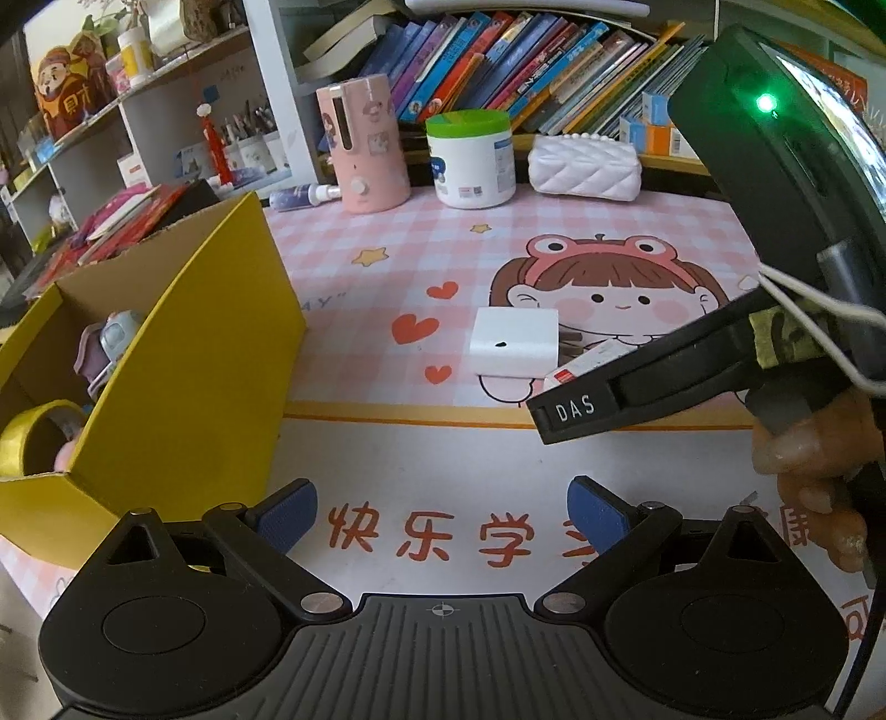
How much jaw opening does the charger require?
Answer:
5.1 centimetres
Could you check which is nearer to the camera, the toy car or the pink bottle?
Answer:
The toy car
Which has the lower depth value, the yellow box or the white quilted pouch?
Answer:
The yellow box
Next: the charger or the green-lidded white jar, which is closer to the camera?
Answer:
The charger
What's the spatial distance between the pink bottle located at (363, 150) and the green-lidded white jar located at (471, 158)?
Answer:
12.2 centimetres
